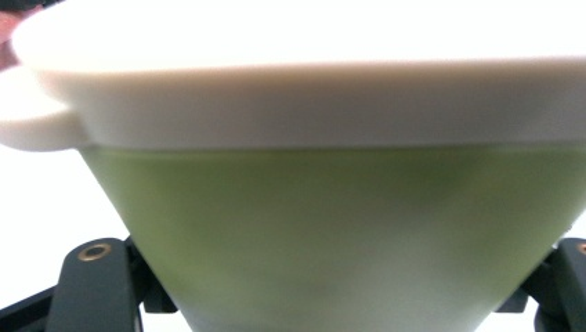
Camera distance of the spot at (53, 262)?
I'd estimate 16 cm.
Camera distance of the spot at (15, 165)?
I'd estimate 22 cm.
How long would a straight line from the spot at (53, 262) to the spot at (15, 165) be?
Close to 10 cm.
